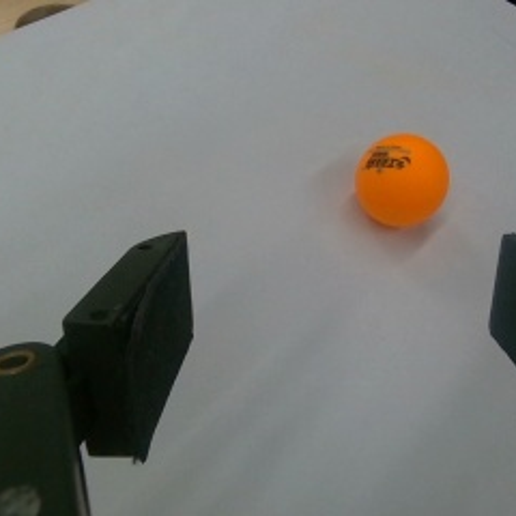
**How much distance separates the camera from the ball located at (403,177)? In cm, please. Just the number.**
18.7

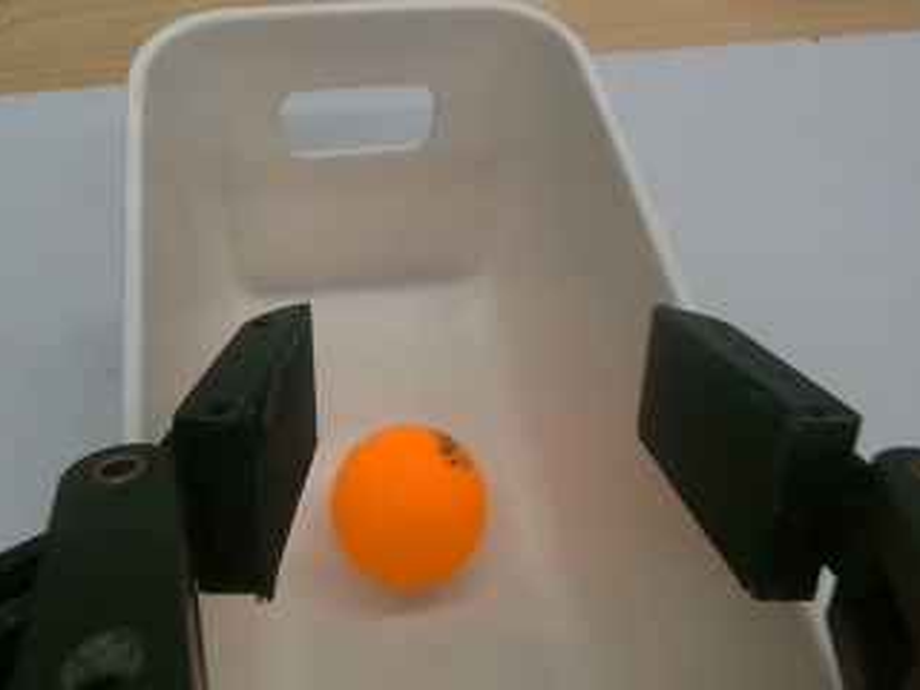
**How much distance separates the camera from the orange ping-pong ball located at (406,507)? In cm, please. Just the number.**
15.5

